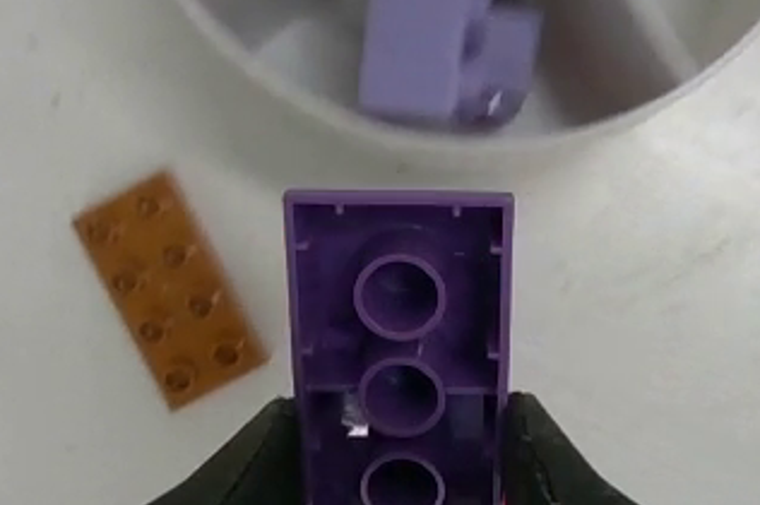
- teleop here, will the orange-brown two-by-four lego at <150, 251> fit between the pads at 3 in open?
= yes
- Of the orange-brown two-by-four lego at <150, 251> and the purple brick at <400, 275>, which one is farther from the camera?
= orange-brown two-by-four lego
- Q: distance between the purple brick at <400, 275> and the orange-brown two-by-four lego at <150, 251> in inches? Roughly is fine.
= 6
